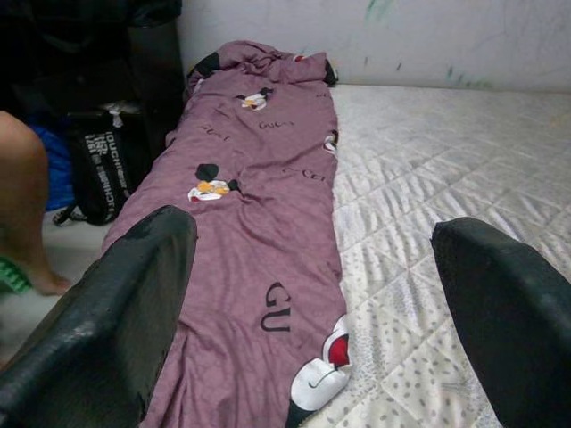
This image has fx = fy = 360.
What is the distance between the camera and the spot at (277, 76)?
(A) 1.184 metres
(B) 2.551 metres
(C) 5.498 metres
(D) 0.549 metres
(A) 1.184 metres
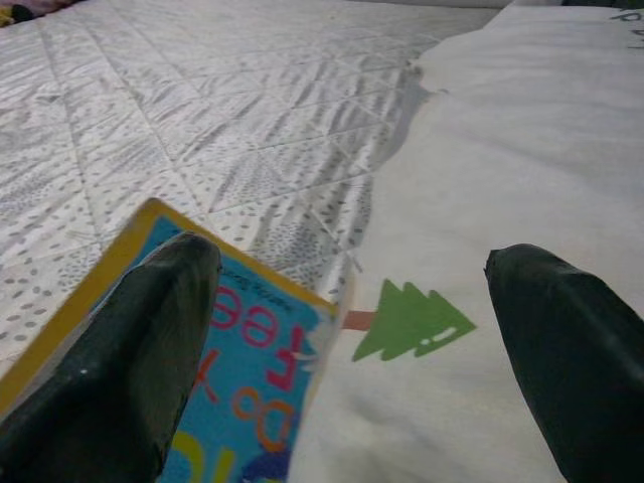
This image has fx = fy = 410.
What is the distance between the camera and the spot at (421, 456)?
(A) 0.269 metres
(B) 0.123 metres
(B) 0.123 metres
